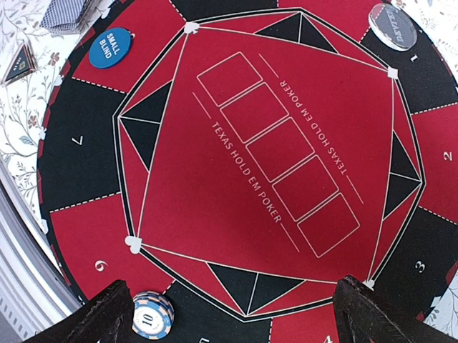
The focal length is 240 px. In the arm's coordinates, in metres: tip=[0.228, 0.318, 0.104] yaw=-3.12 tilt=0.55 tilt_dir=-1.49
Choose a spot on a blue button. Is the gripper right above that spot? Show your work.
Blue button: at (111, 46)
Spot straight below the gripper: (236, 248)
Offset right in the image ≈ -0.120 m
Offset up in the image ≈ 0.189 m
Image right, in the arm's axes = (cos(yaw), sin(yaw)) = (cos(-3.12), sin(-3.12)) = (-1.000, -0.022)
Image up, in the arm's axes = (-sin(yaw), cos(yaw)) = (0.022, -1.000)
Move = offset right × image right + offset up × image up = -0.120 × (-1.000, -0.022) + 0.189 × (0.022, -1.000) = (0.124, -0.186) m
Target = tip + move = (0.228, 0.318) + (0.124, -0.186) = (0.352, 0.132) m
Distance to move = √(0.124² + (-0.186)²) = 0.224 m
Lined up (within 0.02 m)? 0.224 ≥ 0.02, so no
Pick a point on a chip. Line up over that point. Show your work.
Chip: at (152, 316)
Spot straight below the gripper: (236, 248)
Offset right in the image ≈ -0.070 m
Offset up in the image ≈ -0.058 m
Image right, in the arm's axes = (cos(yaw), sin(yaw)) = (cos(-3.12), sin(-3.12)) = (-1.000, -0.022)
Image up, in the arm's axes = (-sin(yaw), cos(yaw)) = (0.022, -1.000)
Move = offset right × image right + offset up × image up = -0.070 × (-1.000, -0.022) + (-0.058) × (0.022, -1.000) = (0.069, 0.060) m
Target = tip + move = (0.228, 0.318) + (0.069, 0.060) = (0.297, 0.378) m
Distance to move = √(0.069² + 0.060²) = 0.091 m
Lined up already (within 0.02 m)? 0.091 ≥ 0.02, so no
